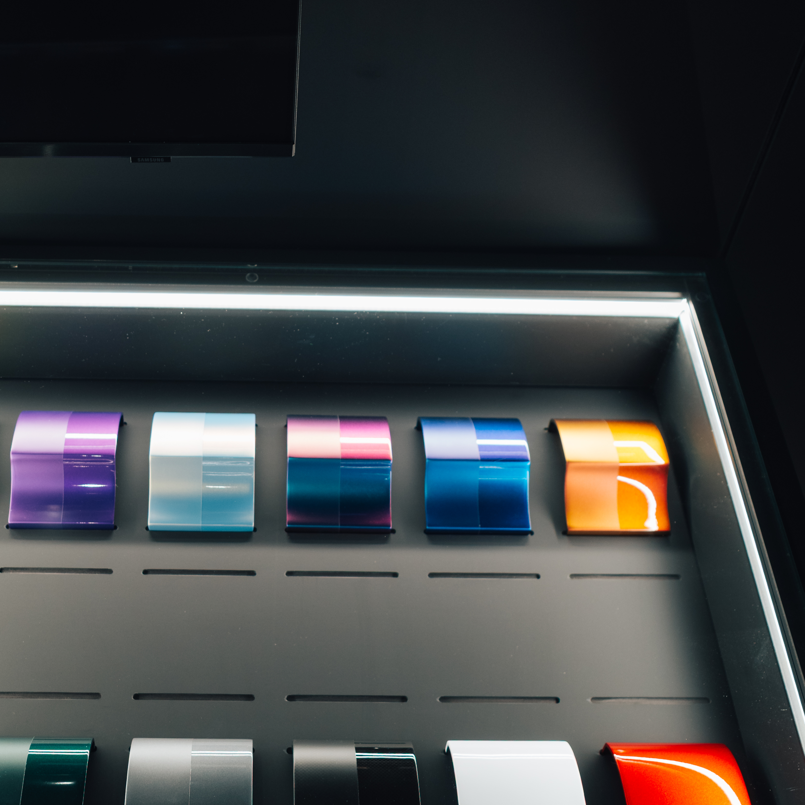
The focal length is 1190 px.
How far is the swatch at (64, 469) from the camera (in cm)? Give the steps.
Edges: (64, 411), (64, 527)
Real size ≈ 10.6 cm
Size in pixels = 527 − 411 = 116 px
Depth = focal length × real size / size in pixels = 1190 × 10.6 / 116 = 108.7 cm
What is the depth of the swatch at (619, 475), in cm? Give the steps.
Edges: (564, 475), (667, 475)
Real size ≈ 9.5 cm
Size in pixels = 667 − 564 = 103 px
Depth = focal length × real size / size in pixels = 1190 × 9.5 / 103 = 109.8 cm
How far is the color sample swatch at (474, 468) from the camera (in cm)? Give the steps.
Edges: (476, 418), (476, 532)
Real size ≈ 10.4 cm
Size in pixels = 532 − 418 = 114 px
Depth = focal length × real size / size in pixels = 1190 × 10.4 / 114 = 108.6 cm
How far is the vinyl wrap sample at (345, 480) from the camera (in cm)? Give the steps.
Edges: (337, 417), (337, 529)
Real size ≈ 10.2 cm
Size in pixels = 529 − 417 = 112 px
Depth = focal length × real size / size in pixels = 1190 × 10.2 / 112 = 108.4 cm
